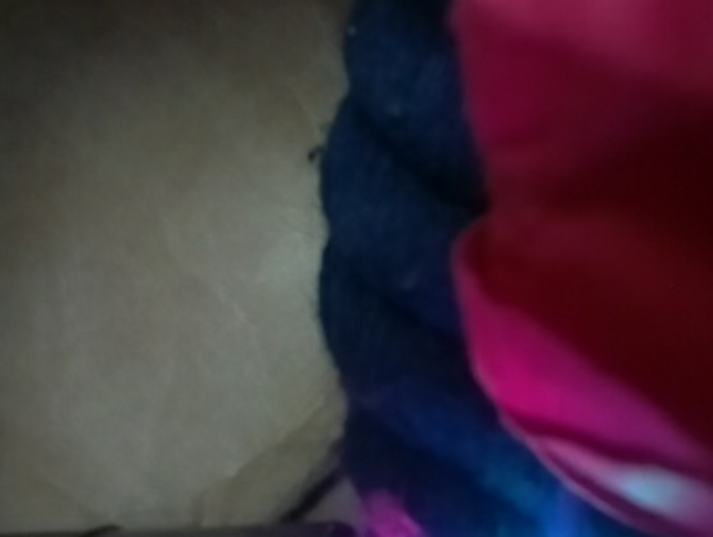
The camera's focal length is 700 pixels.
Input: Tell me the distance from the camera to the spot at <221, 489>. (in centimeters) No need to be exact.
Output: 6 cm.
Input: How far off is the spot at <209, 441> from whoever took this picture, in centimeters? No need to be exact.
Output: 6 cm.
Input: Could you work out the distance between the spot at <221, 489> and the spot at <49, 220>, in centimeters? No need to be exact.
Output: 3 cm.
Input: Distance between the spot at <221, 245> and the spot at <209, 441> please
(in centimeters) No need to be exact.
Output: 2 cm.
